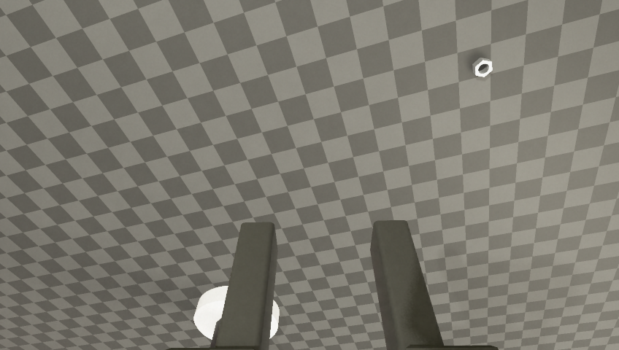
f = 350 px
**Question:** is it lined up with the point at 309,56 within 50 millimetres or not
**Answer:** Yes

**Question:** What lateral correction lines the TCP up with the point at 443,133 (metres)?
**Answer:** Close to 0.089 metres to the right.

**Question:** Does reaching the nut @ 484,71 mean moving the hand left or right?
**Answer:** Right, as far as I can tell.

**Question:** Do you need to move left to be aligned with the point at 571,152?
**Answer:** No

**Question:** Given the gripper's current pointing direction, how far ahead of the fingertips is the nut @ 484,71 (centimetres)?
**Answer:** 12.3 centimetres or so.

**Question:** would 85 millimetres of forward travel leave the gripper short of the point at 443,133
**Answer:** Yes

